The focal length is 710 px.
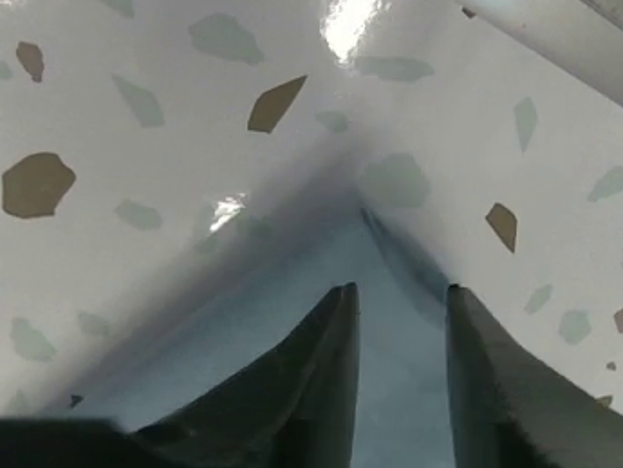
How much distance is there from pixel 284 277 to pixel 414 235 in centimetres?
3.8

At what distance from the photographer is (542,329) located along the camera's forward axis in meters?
0.227

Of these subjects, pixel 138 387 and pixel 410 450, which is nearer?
pixel 138 387

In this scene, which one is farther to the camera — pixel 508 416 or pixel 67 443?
pixel 508 416

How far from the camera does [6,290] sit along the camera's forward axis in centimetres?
19.1

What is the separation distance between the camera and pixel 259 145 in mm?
181

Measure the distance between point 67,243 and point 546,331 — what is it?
0.482 feet

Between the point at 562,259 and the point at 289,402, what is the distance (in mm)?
150

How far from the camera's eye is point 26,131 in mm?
172

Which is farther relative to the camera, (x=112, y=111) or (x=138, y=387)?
(x=138, y=387)

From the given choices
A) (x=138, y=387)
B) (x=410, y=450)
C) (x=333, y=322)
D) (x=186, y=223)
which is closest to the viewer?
(x=333, y=322)

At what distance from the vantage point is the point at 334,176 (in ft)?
0.618

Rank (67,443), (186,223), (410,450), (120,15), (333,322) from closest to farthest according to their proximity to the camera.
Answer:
(67,443)
(333,322)
(120,15)
(186,223)
(410,450)

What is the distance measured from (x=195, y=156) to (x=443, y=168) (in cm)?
6.5

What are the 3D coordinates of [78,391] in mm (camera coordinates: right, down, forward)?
(-64, 44, 209)

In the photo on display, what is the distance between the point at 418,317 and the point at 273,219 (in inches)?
2.12

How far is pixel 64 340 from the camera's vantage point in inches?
7.93

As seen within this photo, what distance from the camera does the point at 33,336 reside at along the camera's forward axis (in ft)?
0.654

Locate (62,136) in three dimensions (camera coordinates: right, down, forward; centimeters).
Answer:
(-5.7, -2.3, 17.3)

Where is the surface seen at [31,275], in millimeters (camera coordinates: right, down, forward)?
(-70, 10, 190)

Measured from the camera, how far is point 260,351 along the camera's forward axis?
20.7cm

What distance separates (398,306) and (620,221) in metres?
0.075

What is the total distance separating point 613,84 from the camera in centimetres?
19.6
